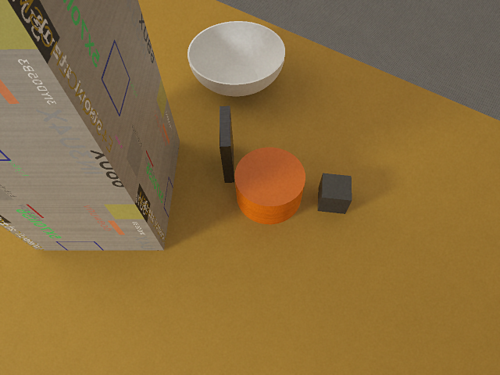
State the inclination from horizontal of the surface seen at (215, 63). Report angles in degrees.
34
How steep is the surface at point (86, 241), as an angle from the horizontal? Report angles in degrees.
90
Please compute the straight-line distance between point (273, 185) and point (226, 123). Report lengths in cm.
6
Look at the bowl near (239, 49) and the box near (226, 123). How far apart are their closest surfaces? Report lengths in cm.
4
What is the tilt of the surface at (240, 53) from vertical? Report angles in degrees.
54
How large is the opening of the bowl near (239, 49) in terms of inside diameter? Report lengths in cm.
10
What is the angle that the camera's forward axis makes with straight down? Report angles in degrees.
31
